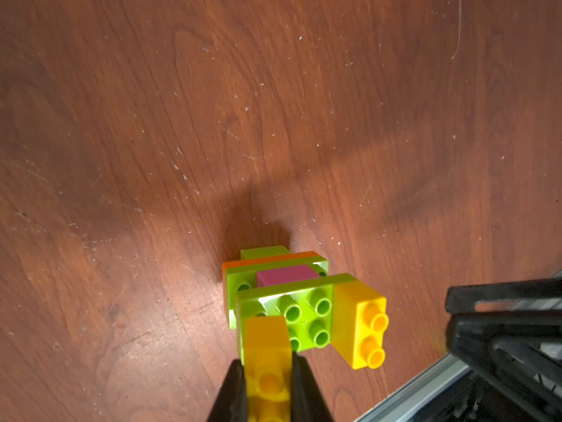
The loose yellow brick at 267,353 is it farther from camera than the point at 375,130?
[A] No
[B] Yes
[A]
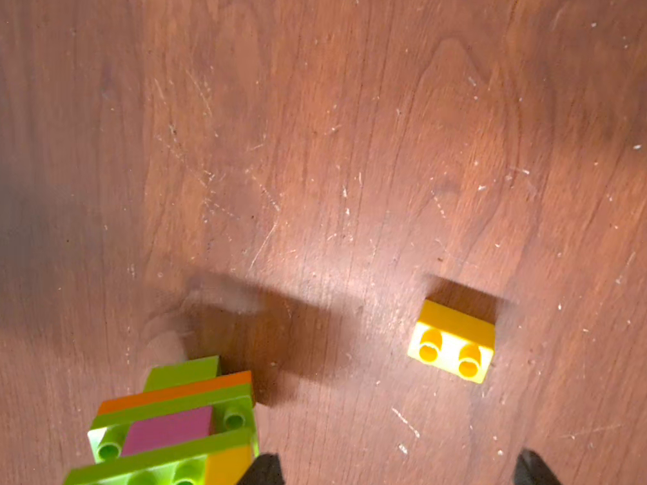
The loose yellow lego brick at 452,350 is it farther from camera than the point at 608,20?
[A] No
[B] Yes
[B]
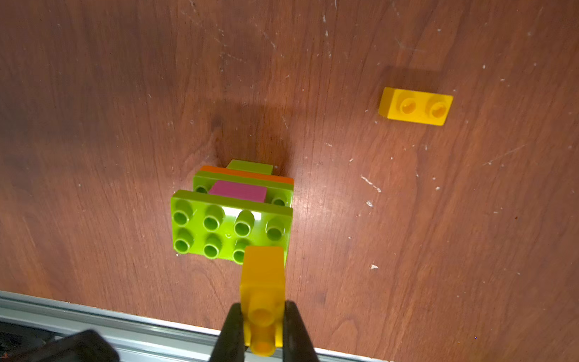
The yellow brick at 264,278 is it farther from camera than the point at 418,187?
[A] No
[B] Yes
[A]
